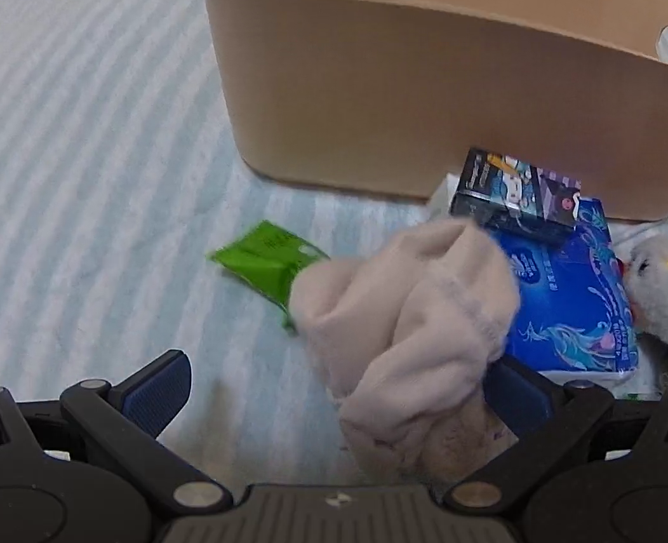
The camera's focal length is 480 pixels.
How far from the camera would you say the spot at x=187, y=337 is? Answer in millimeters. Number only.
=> 201
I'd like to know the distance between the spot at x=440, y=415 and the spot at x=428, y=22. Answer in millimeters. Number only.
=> 128
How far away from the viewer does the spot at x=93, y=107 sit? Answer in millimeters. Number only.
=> 266
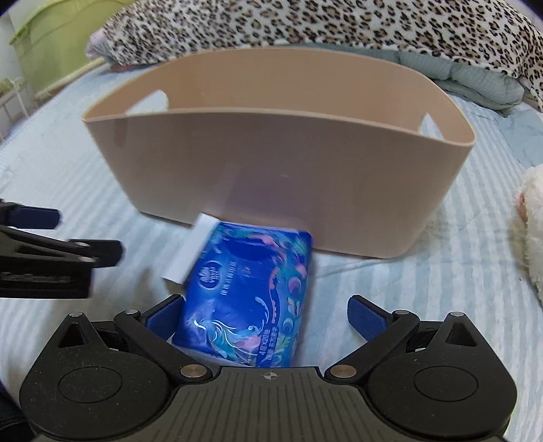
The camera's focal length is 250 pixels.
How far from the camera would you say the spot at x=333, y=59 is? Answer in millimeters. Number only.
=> 231
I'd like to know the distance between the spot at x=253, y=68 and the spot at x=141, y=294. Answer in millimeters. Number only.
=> 278
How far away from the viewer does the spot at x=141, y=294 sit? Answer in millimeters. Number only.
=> 181
